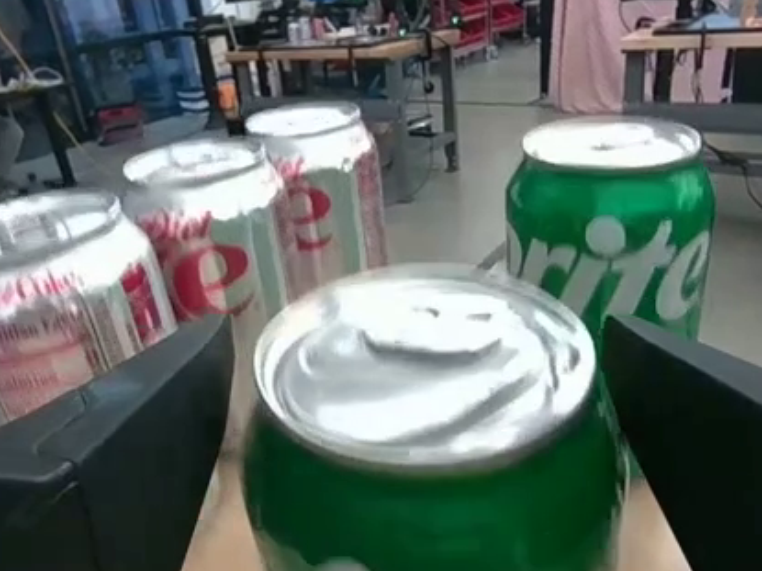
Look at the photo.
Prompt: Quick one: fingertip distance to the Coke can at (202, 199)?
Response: roughly 12.6 cm

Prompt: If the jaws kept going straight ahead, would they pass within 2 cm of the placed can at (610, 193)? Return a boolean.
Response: false

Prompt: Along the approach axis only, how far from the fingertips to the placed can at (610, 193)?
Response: roughly 6.9 cm

